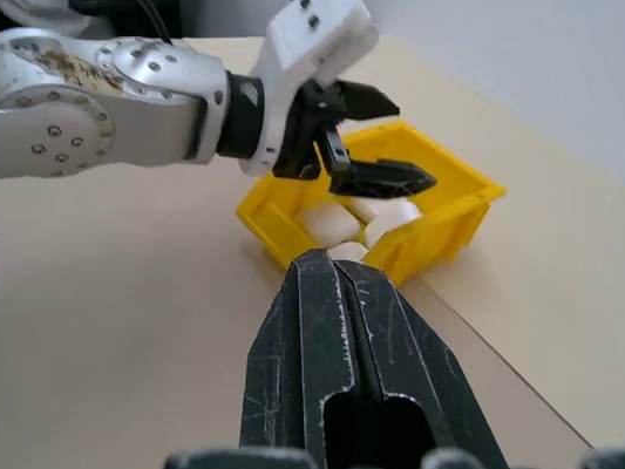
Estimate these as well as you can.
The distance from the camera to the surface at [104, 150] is 0.24 m.
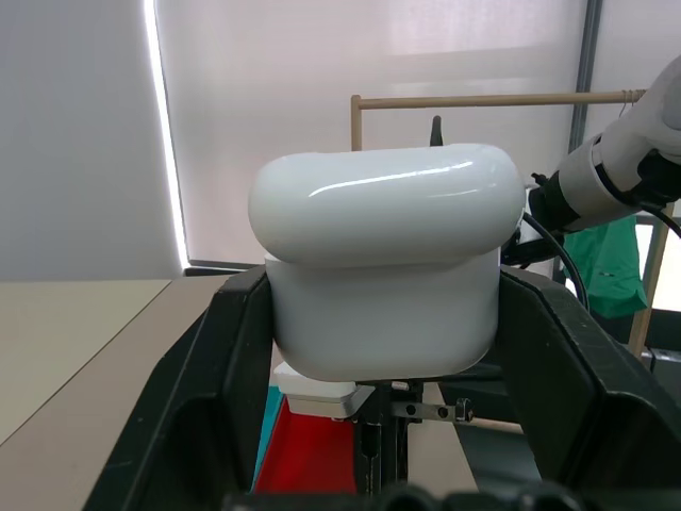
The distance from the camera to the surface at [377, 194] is 0.07 m.
